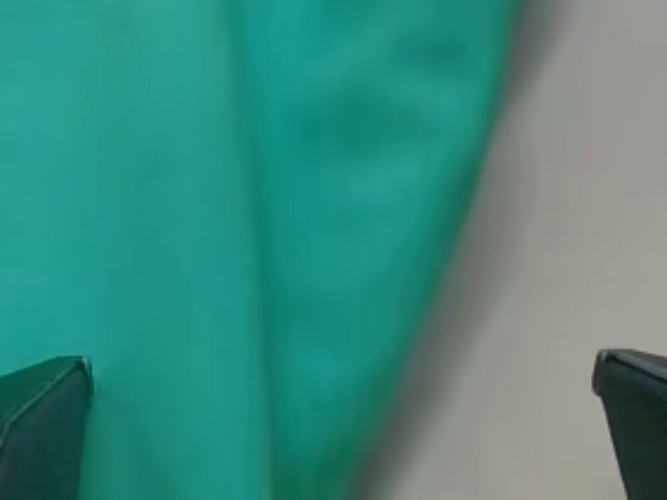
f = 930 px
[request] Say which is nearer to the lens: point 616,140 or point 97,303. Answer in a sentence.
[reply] The nearer one is point 97,303.
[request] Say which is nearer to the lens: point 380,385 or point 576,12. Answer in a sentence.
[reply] The nearer one is point 380,385.
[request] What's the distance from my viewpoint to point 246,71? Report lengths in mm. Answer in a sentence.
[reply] I'd estimate 125 mm.
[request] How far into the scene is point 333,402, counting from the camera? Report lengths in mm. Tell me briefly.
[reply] Depth: 109 mm.
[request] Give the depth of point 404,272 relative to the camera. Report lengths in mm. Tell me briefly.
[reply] 114 mm from the camera.
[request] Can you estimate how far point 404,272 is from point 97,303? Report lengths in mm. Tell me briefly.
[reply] Somewhere around 37 mm.
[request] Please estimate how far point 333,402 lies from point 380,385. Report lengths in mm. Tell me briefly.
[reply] roughly 6 mm
